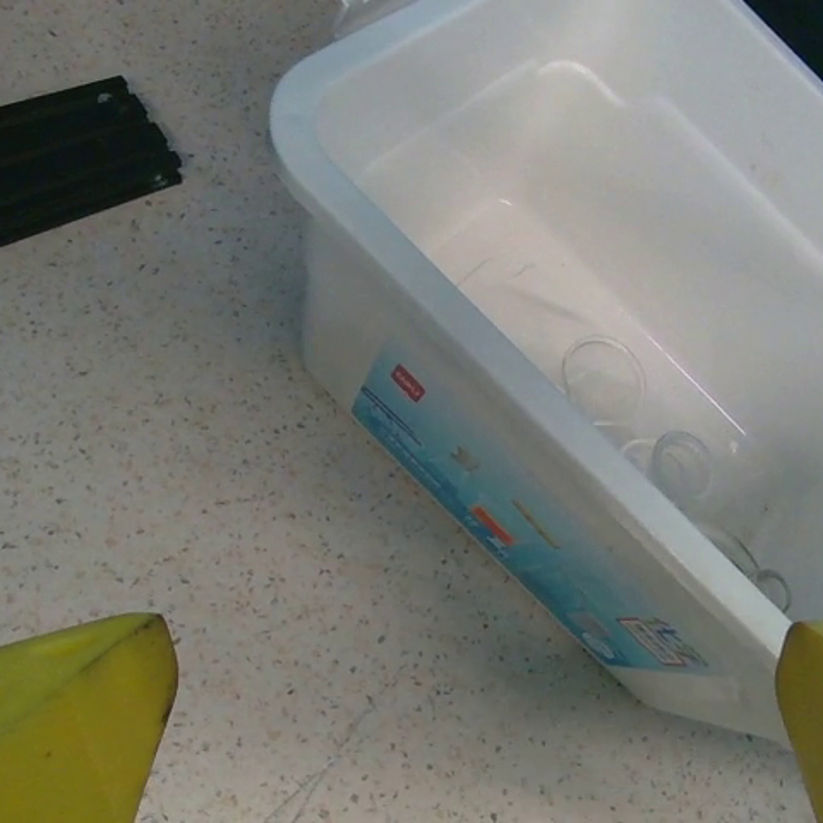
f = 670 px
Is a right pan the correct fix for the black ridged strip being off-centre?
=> no
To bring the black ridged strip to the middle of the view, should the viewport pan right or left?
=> left
